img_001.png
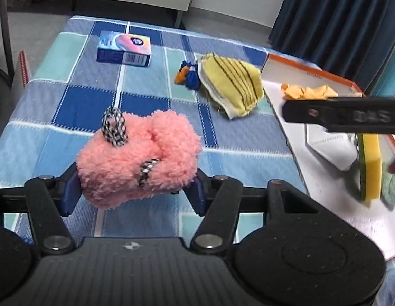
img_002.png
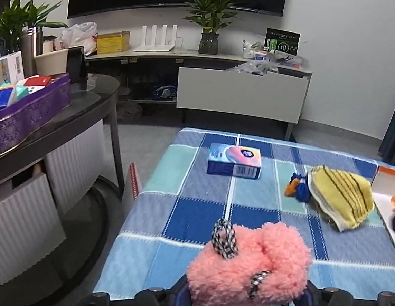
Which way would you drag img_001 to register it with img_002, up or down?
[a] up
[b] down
b

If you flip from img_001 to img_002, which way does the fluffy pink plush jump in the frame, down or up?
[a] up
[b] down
b

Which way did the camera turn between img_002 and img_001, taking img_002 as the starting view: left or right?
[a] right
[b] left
a

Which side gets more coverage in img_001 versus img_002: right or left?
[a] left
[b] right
b

